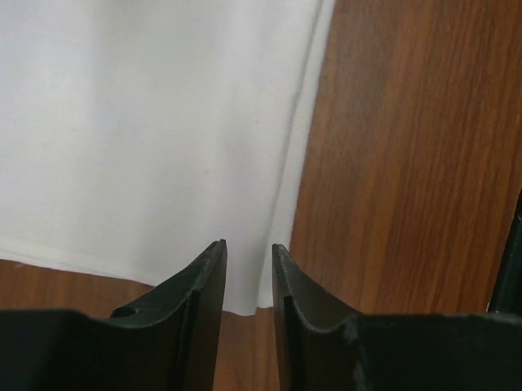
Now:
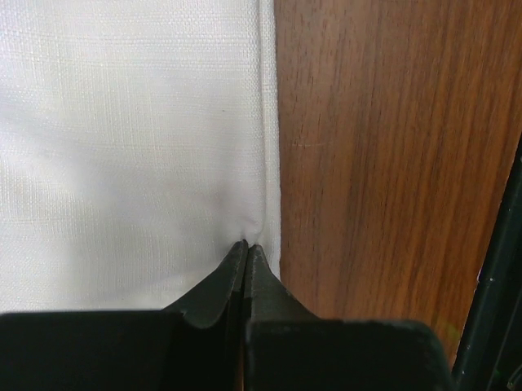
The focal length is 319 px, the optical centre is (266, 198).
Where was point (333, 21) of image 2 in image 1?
[390, 106]
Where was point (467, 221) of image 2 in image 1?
[479, 261]
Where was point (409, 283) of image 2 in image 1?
[432, 307]
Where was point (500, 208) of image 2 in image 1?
[504, 253]
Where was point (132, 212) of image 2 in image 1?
[230, 222]
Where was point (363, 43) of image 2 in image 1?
[409, 122]
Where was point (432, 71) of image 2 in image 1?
[455, 146]
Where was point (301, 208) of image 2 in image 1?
[354, 234]
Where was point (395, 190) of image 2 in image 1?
[425, 229]
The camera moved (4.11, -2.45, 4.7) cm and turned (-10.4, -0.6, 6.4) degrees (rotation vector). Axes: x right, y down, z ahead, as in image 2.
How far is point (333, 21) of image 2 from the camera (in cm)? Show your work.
Match in image 1: (390, 106)
Lens distortion: small
Corrected for the turn = (390, 106) rotated by (10.4, 0.6, -6.4) degrees = (388, 24)
Disparity in x = 388 - 333 = 55 px
Pixels from centre = 388 - 266 = 122 px
Depth = (focal length * move right - pixels from centre * move ahead) / disparity = (319 * 4.11 - 122 * 4.7) / 55 = (1311.09 - 573.4) / 55 = 737.69 / 55 = 13.4 cm
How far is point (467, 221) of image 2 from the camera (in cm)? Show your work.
Match in image 1: (479, 261)
Lens distortion: small
Corrected for the turn = (479, 261) rotated by (10.4, 0.6, -6.4) degrees = (484, 179)
Disparity in y = 179 - 221 = -42 px
Pixels from centre = 179 - 198 = -19 px
Depth = (focal length * move down - pixels from centre * move ahead) / disparity = (319 * (-2.45) - (-19) * 4.7) / (-42) = (-781.55 - (-89.3)) / (-42) = -692.25 / (-42) = 16.5 cm
